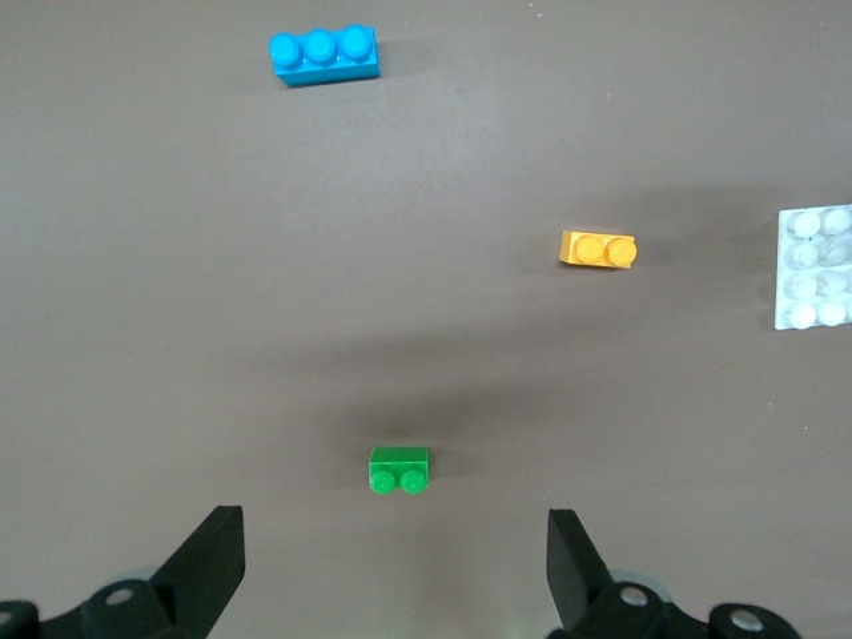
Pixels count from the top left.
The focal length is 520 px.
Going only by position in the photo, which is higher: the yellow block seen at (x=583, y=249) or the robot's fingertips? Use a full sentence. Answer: The yellow block seen at (x=583, y=249) is higher in the photo.
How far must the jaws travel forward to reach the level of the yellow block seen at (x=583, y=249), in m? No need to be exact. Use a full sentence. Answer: The forward distance from the fingertips along the gripper's axis to the yellow block seen at (x=583, y=249) is 0.34 m.
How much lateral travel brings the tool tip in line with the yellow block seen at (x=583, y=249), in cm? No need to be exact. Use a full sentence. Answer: To be in line with the yellow block seen at (x=583, y=249), the fingertips should slide 16 cm right.
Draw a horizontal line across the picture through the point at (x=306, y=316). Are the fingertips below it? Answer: Yes.
